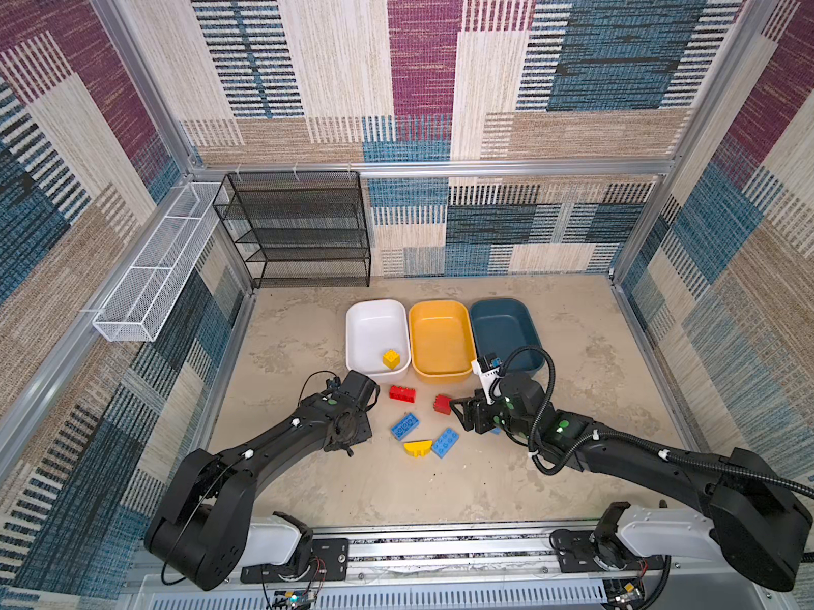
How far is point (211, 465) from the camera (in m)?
0.457
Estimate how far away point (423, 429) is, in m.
0.922
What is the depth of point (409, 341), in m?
1.003
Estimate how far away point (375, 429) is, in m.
0.924
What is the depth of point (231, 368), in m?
1.047
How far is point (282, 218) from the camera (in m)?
1.098
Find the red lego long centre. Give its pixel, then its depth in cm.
(396, 392), 96.2 cm
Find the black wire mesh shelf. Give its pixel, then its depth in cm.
(290, 229), 112.2 cm
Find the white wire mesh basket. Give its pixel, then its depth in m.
(195, 213), 0.912 m
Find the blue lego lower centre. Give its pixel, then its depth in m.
(447, 439), 0.887 m
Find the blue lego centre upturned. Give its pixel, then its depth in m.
(406, 425), 0.908 m
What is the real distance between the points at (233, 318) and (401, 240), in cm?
57.1
